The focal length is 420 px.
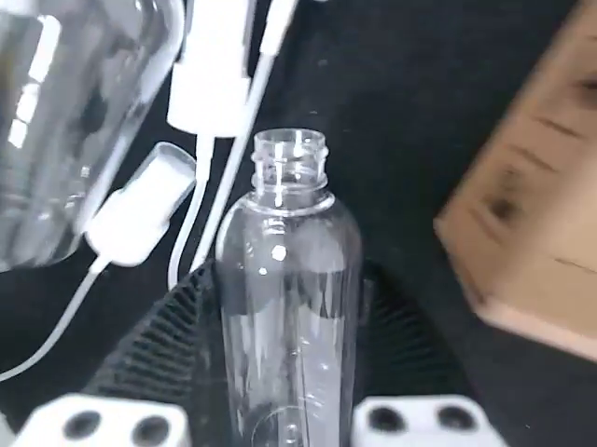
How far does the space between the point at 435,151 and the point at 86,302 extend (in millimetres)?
156

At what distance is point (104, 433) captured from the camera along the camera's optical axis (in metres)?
0.074

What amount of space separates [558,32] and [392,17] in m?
0.051

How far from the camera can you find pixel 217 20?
0.367 feet

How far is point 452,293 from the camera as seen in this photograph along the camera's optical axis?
17.7 cm

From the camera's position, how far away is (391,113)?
13.9 centimetres

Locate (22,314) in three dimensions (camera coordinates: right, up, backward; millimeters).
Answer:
(-121, -43, -190)

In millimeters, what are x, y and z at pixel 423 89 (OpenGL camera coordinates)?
(42, 41, -136)

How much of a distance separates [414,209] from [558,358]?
113mm

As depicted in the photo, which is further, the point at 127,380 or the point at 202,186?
the point at 202,186

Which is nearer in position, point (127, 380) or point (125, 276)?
point (127, 380)

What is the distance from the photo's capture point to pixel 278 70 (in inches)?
5.32

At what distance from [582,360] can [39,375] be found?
0.258 metres

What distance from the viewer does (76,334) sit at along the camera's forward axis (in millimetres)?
194

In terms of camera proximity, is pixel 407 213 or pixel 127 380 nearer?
pixel 127 380

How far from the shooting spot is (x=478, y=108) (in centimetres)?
13.9

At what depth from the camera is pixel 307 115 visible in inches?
5.50
